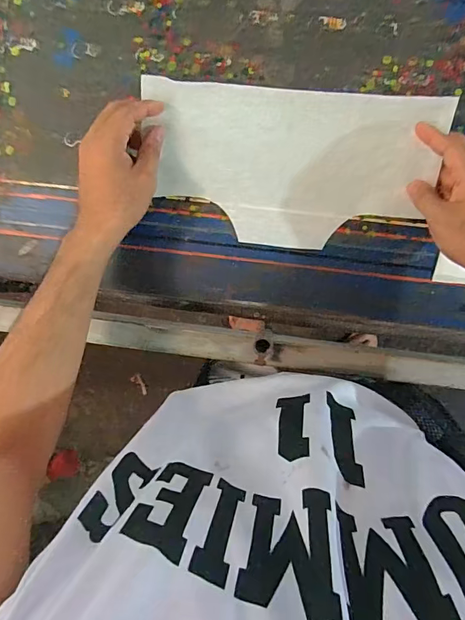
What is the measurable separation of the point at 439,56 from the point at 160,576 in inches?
21.50

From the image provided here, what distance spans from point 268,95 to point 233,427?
33.8 cm

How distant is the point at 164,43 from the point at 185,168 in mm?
143

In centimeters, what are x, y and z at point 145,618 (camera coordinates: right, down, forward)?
(-3.8, 13.5, 18.2)

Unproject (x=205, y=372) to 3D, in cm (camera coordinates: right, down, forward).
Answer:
(-3.9, 9.1, 60.5)

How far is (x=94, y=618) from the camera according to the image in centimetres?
17.9

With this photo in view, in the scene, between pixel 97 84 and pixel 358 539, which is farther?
pixel 97 84

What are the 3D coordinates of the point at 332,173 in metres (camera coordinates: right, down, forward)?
(0.112, -0.152, 0.463)

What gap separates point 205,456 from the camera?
31.4 centimetres

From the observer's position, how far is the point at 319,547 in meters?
0.225

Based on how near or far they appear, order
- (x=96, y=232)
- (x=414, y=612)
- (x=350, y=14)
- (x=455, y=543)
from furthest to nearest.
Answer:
(x=350, y=14) → (x=96, y=232) → (x=455, y=543) → (x=414, y=612)

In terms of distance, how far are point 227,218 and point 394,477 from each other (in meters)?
0.320

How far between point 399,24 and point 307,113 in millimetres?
148

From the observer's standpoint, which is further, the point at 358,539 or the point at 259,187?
the point at 259,187

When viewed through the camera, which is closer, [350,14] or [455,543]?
[455,543]

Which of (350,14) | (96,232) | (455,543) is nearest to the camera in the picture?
(455,543)

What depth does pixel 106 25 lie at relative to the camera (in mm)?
480

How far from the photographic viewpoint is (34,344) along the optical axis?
38.0cm

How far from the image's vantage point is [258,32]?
46.9cm

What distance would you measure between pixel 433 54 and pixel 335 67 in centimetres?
10.6

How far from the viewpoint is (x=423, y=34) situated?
1.493 ft

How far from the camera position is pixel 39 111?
0.486 meters

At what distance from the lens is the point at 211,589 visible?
7.82 inches
